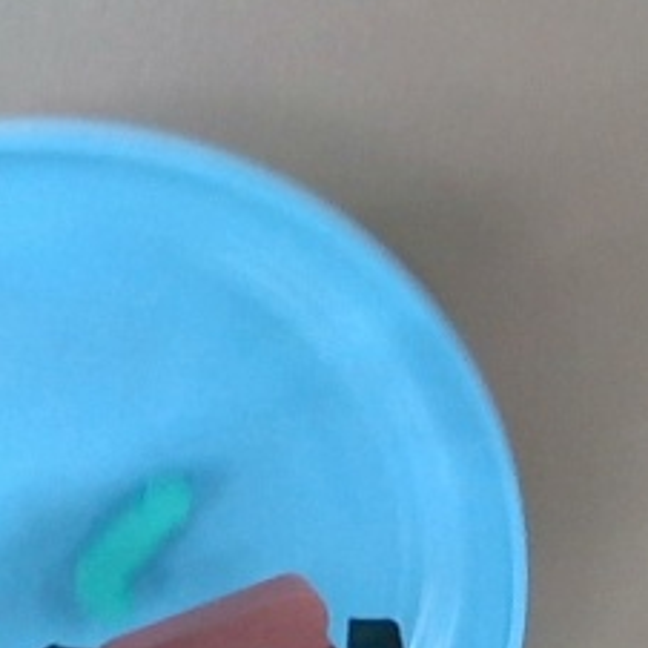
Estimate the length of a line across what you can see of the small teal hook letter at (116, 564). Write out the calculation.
Real span ≈ 3.4 cm
Endpoints: (86, 612), (173, 477)
Span in the image = √((173 − 86)² + (612 − 477)²) = 161 px
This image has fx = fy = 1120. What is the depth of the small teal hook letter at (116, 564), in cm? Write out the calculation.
Depth = focal length × real span / span in the image = 1120 × 3.4 / 161 = 23.7 cm
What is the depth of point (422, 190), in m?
0.244
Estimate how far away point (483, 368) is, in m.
0.252
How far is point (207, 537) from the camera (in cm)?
23.7
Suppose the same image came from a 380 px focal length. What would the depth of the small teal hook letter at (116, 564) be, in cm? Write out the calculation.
Depth = focal length × real span / span in the image = 380 × 3.4 / 161 = 8.0 cm
